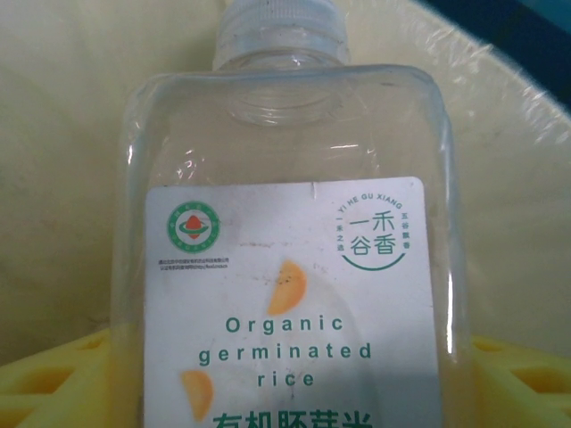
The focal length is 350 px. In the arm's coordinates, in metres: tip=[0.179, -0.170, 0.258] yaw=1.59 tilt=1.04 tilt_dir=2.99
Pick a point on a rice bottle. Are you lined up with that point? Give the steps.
Rice bottle: at (285, 268)
Spot straight below the gripper: (292, 347)
Error right in the picture ≈ -0.010 m
Error up in the picture ≈ 0.008 m
Picture right, in the arm's axes = (cos(yaw), sin(yaw)) = (cos(1.59), sin(1.59)) = (-0.019, 1.000)
Picture up, in the arm's axes = (-sin(yaw), cos(yaw)) = (-1.000, -0.019)
Move = error right · picture right + error up · picture up = -0.010 · (-0.019, 1.000) + 0.008 · (-1.000, -0.019) = (-0.008, -0.010) m
Goal = tip + move = (0.179, -0.170) + (-0.008, -0.010) = (0.171, -0.180) m
Length of the move = √((-0.008)² + (-0.010)²) = 0.013 m
Lined up (within 0.02 m)? 0.013 < 0.02, so yes
